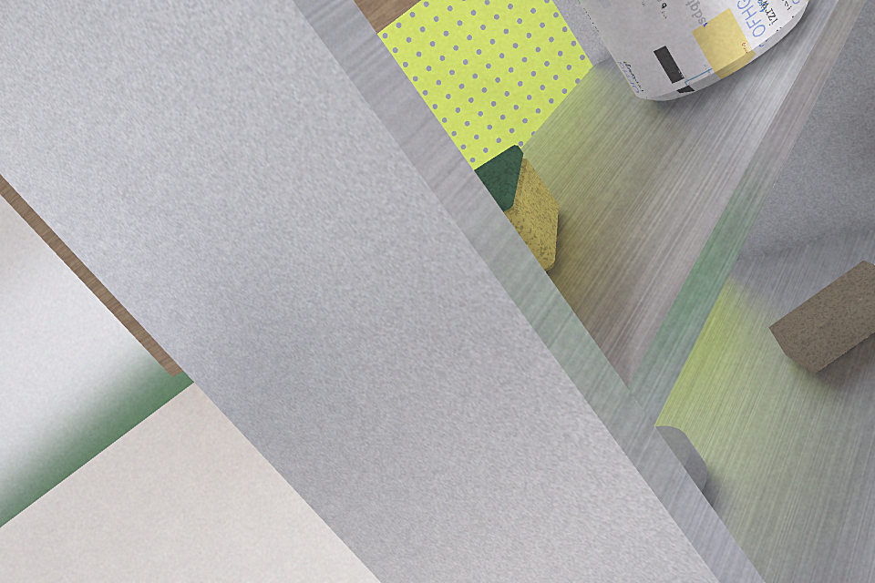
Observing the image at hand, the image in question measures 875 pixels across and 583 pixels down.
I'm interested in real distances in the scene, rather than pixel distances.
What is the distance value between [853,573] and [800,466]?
69 mm

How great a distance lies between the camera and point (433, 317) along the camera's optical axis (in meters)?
0.205

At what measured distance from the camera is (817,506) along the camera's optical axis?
36.4 centimetres

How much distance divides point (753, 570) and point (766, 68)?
0.206 metres

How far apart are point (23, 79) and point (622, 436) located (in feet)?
0.659

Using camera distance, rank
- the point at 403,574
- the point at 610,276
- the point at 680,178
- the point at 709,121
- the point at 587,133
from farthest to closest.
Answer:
the point at 587,133
the point at 403,574
the point at 709,121
the point at 680,178
the point at 610,276

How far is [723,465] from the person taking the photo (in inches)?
16.61

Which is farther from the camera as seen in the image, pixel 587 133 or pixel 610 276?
pixel 587 133

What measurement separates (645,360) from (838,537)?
19.8 centimetres

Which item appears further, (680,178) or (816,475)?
(816,475)

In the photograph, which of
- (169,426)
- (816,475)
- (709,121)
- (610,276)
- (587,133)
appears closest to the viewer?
(610,276)

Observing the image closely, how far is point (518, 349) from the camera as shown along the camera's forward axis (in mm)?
194

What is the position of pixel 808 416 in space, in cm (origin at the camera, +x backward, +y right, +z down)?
(-41.2, 19.2, 6.5)

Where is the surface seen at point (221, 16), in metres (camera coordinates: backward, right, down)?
(-0.174, -0.047, -0.060)

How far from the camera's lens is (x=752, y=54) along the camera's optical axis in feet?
1.126

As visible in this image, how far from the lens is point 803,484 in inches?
14.93

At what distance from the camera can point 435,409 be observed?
23.5 centimetres

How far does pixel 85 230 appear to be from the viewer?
286 mm

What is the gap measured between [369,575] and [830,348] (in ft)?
5.299

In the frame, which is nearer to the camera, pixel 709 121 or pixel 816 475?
pixel 709 121

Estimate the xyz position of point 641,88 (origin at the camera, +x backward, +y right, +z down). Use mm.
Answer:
(-377, 96, -96)

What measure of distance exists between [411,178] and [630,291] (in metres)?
0.099

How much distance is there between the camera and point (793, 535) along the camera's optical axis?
36.0cm
